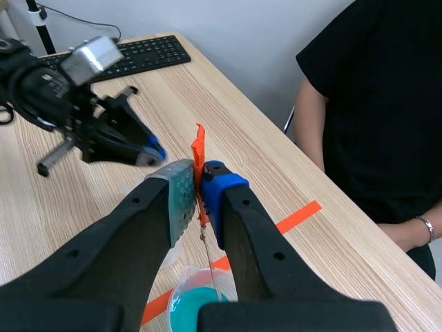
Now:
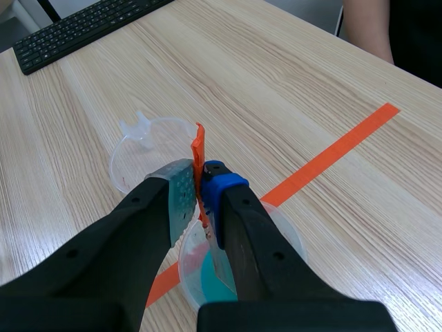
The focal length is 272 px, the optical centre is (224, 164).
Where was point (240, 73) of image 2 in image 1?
[214, 151]
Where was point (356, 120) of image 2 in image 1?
[292, 209]
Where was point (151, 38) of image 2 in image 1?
[143, 97]
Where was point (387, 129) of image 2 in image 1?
[311, 221]
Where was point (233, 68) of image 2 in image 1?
[209, 145]
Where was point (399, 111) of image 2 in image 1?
[321, 208]
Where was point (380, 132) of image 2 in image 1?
[307, 222]
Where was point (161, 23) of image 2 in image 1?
[153, 86]
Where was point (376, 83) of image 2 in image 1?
[310, 183]
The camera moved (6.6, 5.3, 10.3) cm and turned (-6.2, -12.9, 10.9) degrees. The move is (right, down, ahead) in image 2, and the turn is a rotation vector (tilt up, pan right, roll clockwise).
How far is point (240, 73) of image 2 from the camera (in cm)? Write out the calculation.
In image 1: (214, 151)
Lens distortion: small
Corrected for the turn = (214, 151) rotated by (6.2, 12.9, -10.9) degrees = (271, 117)
Shift in y = 117 − 73 = 44 px
Pixels from centre = 117 − 164 = -47 px
Depth = (focal length × move down − pixels from centre × move ahead) / shift = (272 × 5.3 − (-47) × 10.3) / 44 = (1441.6 − (-484.1)) / 44 = 1925.7 / 44 = 43.8 cm
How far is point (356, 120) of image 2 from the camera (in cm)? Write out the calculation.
In image 1: (292, 209)
Lens distortion: small
Corrected for the turn = (292, 209) rotated by (6.2, 12.9, -10.9) degrees = (366, 161)
Shift in y = 161 − 120 = 41 px
Pixels from centre = 161 − 164 = -3 px
Depth = (focal length × move down − pixels from centre × move ahead) / shift = (272 × 5.3 − (-3) × 10.3) / 41 = (1441.6 − (-30.9)) / 41 = 1472.5 / 41 = 35.9 cm
